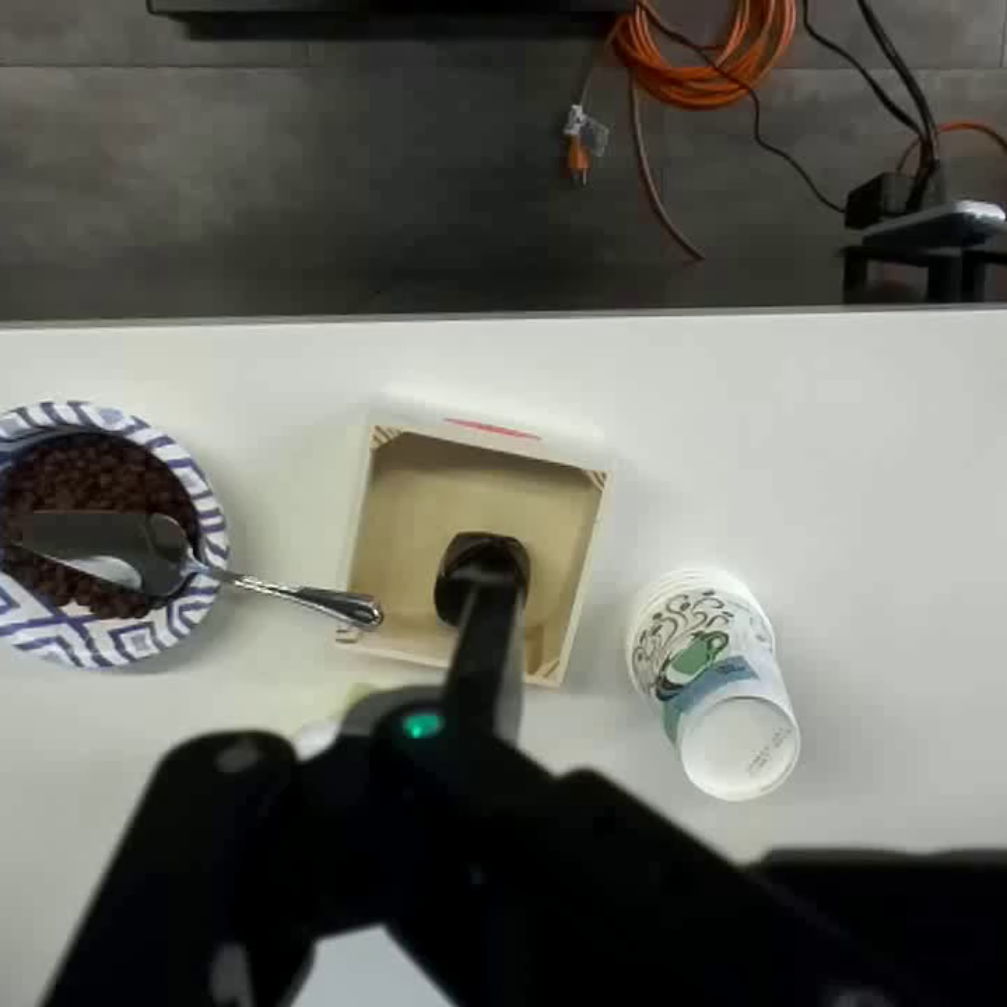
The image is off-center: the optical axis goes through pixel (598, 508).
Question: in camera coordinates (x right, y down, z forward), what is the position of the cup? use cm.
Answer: 5.4, 8.7, 51.5

